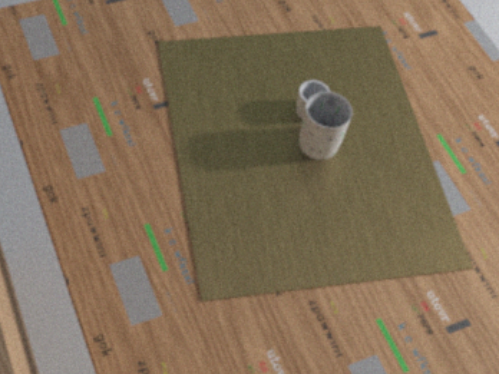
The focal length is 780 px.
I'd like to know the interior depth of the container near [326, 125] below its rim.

3.1 inches

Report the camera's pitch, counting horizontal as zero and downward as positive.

56°

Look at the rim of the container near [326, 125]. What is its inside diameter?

2.6 inches

